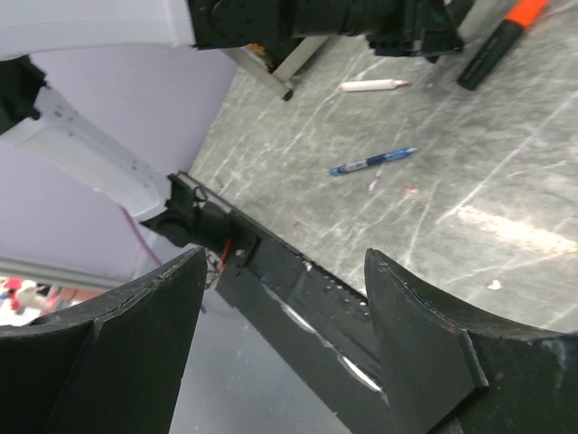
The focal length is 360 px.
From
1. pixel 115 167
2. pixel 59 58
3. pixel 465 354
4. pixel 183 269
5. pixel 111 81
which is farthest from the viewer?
pixel 111 81

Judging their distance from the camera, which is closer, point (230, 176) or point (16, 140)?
point (16, 140)

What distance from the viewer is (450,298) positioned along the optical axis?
0.092 m

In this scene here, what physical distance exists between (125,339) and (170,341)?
0.029 m

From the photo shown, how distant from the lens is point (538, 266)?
289 millimetres

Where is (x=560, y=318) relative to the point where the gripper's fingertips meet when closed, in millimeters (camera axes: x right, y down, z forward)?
(207, 60, 119)

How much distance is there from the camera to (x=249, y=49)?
560mm

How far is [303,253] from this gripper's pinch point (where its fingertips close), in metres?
0.333

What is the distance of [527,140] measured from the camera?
325mm

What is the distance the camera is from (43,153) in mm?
385

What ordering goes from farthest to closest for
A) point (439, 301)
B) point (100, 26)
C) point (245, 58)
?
point (245, 58) > point (100, 26) > point (439, 301)

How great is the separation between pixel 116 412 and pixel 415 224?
0.345 m

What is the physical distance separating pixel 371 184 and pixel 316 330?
187 mm

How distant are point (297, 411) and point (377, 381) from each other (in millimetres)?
113

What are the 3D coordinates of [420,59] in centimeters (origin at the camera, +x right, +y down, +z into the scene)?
(15.7, -19.7, 44.4)

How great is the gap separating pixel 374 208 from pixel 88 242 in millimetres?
648

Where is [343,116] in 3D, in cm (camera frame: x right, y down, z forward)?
(6.9, -14.3, 51.0)

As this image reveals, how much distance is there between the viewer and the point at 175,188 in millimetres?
523

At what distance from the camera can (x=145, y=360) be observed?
0.303 ft

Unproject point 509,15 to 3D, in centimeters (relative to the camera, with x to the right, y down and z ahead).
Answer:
(22.0, -20.5, 36.1)

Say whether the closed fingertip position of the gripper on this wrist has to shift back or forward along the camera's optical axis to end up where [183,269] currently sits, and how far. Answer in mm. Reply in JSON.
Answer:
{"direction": "back", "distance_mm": 26}

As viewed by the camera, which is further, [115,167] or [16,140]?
[115,167]

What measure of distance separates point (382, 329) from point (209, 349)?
1.624 feet

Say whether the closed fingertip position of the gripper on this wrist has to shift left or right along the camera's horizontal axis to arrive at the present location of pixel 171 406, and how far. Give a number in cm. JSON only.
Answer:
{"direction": "left", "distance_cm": 3.4}

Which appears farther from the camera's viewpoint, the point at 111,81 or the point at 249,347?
the point at 111,81

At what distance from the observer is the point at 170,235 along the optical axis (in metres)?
0.532

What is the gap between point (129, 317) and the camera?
8.4 cm
